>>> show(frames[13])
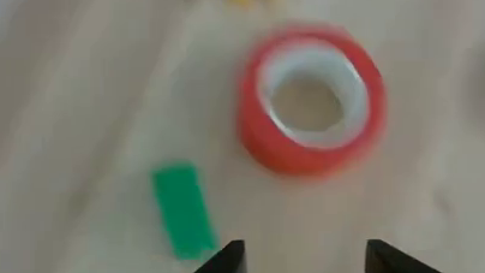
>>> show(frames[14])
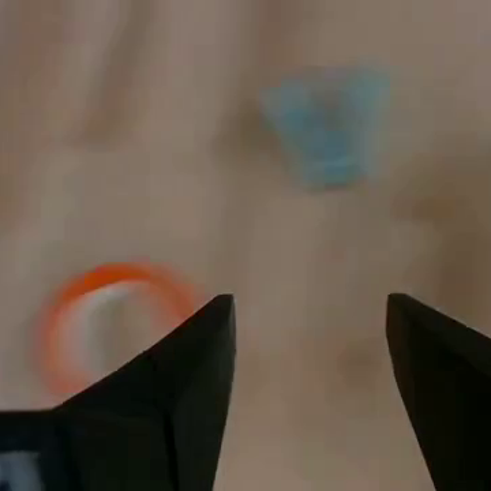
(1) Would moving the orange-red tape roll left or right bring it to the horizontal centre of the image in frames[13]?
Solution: left
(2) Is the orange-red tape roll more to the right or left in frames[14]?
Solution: left
